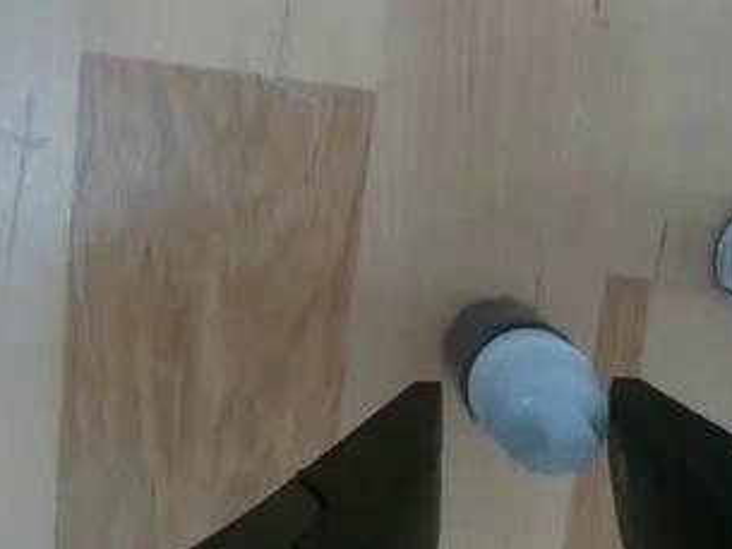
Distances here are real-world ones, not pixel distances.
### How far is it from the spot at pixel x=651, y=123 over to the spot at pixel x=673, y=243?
2.2 cm

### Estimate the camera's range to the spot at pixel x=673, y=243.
13.4 cm

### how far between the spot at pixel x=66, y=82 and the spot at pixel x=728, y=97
11.0 cm

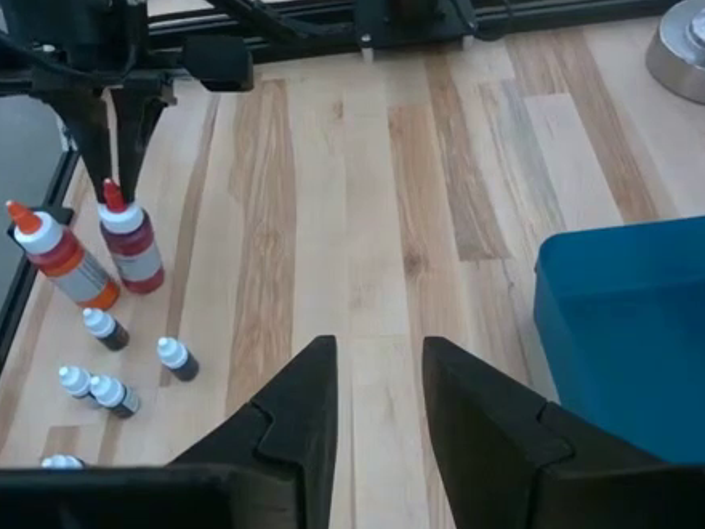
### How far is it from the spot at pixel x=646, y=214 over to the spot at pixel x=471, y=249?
14.1 cm

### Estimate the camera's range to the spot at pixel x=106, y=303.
41.2 cm

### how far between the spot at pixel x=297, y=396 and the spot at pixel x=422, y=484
27.8 cm

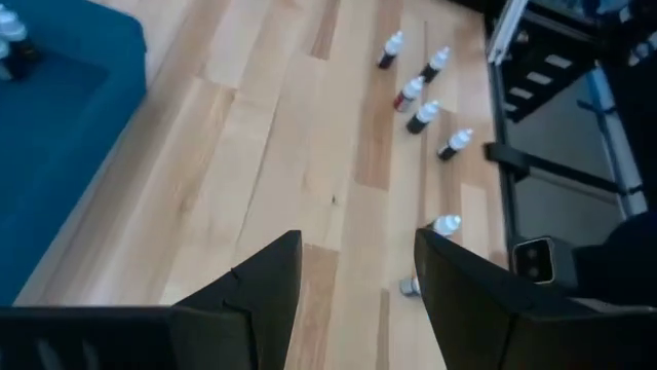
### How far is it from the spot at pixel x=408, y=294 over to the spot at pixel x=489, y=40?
42.9 cm

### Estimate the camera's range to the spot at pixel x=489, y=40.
51.7 cm

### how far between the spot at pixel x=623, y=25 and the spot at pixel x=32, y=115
82.2 cm

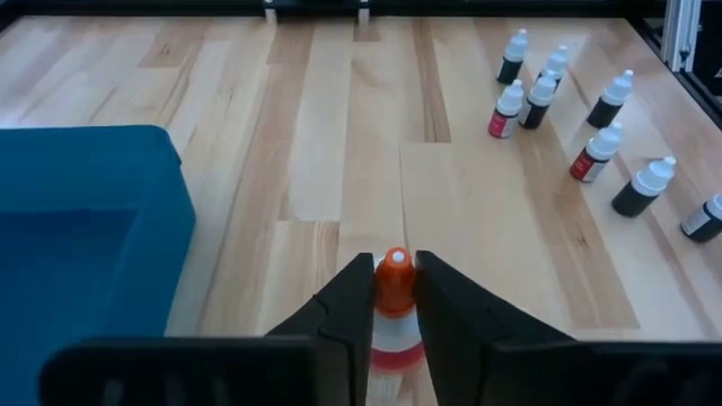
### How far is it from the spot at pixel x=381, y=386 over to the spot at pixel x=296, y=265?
8.8 cm

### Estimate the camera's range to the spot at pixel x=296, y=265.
23.4 cm

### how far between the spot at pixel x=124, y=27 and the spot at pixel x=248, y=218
33.5 cm

